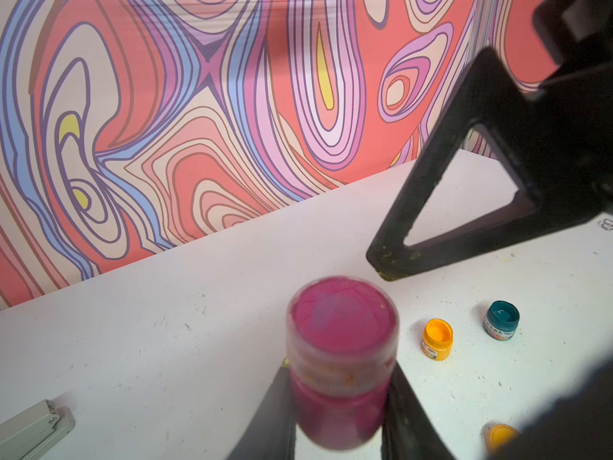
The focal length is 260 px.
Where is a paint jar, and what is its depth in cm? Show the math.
Location: (501, 318)
Edge pixels: (494, 338), (509, 303)
Size in the image = √((509 - 494)² + (338 - 303)²) = 38 px
Actual size ≈ 4.3 cm
Distance = focal length × actual size / size in the image = 260 × 4.3 / 38 = 29.4 cm
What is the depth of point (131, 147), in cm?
43.0
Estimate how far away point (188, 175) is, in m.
0.49
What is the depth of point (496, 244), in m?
0.10
